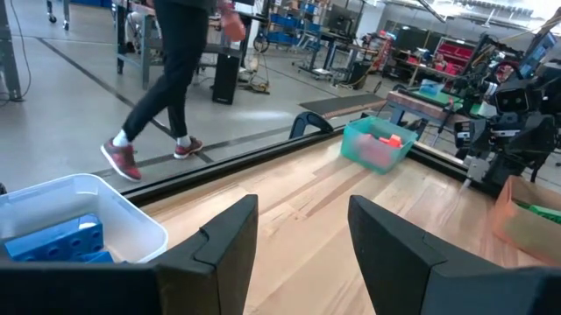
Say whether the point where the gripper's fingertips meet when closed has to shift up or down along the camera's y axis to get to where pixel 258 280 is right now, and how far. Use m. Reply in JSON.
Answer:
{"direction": "down", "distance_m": 0.104}

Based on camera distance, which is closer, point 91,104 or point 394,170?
point 394,170

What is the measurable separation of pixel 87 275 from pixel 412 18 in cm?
545.2

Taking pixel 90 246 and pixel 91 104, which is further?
pixel 91 104

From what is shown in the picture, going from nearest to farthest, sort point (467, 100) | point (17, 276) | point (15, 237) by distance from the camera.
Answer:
point (17, 276) → point (15, 237) → point (467, 100)

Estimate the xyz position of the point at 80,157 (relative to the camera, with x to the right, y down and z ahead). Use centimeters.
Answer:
(-137.3, -2.3, 191.0)

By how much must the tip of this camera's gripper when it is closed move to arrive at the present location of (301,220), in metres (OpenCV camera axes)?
(0.016, 0.065, 0.285)

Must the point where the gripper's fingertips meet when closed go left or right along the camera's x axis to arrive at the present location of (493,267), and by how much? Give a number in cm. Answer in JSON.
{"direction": "right", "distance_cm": 3.4}

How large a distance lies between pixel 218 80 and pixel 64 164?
2.09 m

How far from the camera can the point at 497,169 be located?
63.6cm

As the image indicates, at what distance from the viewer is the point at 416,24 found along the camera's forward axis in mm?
4503

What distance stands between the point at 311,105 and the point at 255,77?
3.723 ft

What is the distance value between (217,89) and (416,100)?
2.54m

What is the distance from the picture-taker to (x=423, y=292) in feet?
0.20

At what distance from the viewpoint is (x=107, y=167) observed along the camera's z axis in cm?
187.5

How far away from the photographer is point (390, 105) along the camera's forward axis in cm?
175.1

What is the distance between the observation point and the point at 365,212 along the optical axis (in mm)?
90

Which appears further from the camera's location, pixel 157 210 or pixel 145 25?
pixel 145 25

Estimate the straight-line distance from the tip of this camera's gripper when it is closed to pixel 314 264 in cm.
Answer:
24.4

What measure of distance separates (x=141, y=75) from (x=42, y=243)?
3744mm

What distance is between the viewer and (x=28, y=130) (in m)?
2.04

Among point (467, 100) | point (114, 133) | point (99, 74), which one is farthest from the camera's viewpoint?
point (99, 74)

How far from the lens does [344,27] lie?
4765 millimetres

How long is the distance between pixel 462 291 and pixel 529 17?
5.42m

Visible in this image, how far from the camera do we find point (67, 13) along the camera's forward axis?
4960 millimetres

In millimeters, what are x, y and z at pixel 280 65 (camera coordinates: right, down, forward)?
(-46, -1899, 5650)

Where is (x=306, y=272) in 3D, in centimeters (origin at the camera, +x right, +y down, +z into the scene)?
(2.7, 12.5, 31.6)
